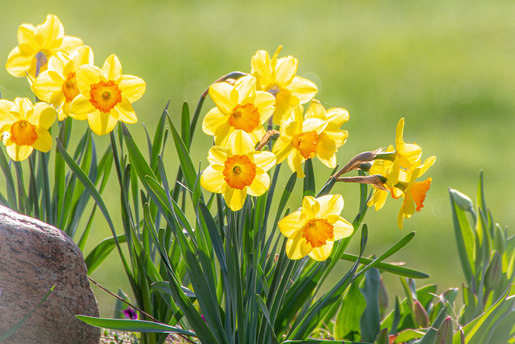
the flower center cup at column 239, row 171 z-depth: 63.1 cm
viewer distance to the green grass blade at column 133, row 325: 68.4 cm
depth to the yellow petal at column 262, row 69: 69.9 cm
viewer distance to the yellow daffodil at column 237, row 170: 63.1 cm
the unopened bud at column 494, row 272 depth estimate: 84.0 cm
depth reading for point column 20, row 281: 72.1 cm
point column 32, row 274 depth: 72.6 cm
